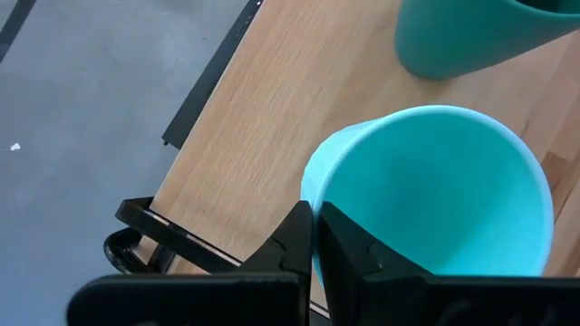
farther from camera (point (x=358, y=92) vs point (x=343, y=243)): point (x=358, y=92)
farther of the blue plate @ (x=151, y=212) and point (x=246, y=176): Not visible
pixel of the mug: (x=426, y=199)
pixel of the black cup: No black cup visible
